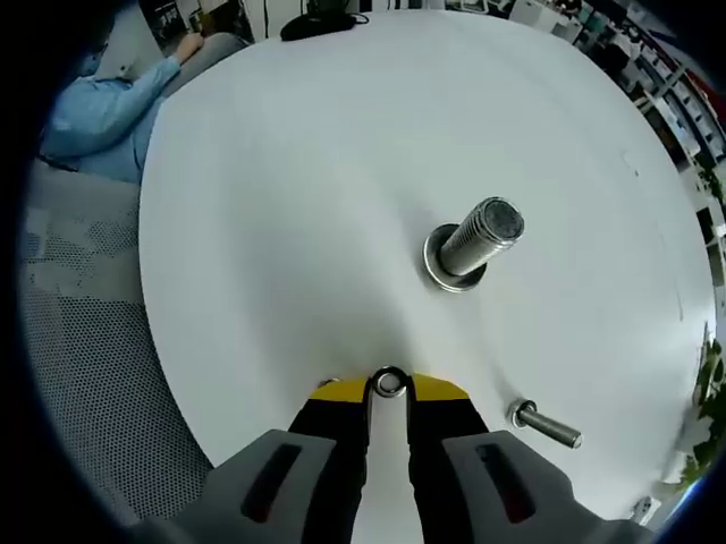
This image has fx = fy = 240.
### I'm checking: the point at (459,112) further than 0.096 meters from the camera?
yes

### Estimate how far from the lens the point at (311,255) is. Report lengths in m. Just the number.
0.137

### What's the camera depth reading for the point at (514,319)? Report lengths in m. Just the number.
0.133

### What is the depth value of the point at (283,133)? Report lengths in m. Just the number.
0.158

